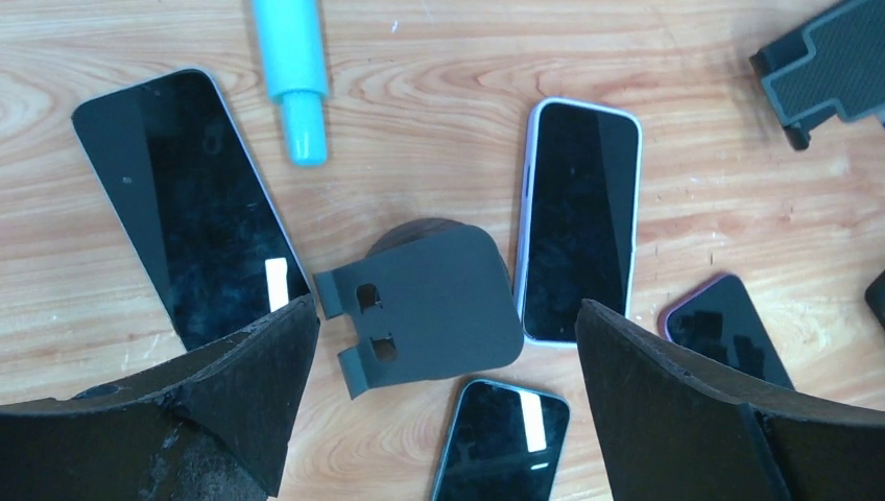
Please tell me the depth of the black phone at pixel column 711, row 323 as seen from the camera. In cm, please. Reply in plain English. Along the camera's viewing axis, the black phone at pixel column 711, row 323 is 30cm out.
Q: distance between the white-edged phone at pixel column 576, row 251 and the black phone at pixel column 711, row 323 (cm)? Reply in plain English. Straight-line distance, the white-edged phone at pixel column 576, row 251 to the black phone at pixel column 711, row 323: 11cm.
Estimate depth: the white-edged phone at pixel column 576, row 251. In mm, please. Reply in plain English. Along the camera's viewing axis, the white-edged phone at pixel column 576, row 251 is 277mm out.
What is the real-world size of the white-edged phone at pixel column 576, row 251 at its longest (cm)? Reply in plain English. Physically, the white-edged phone at pixel column 576, row 251 is about 15cm in length.
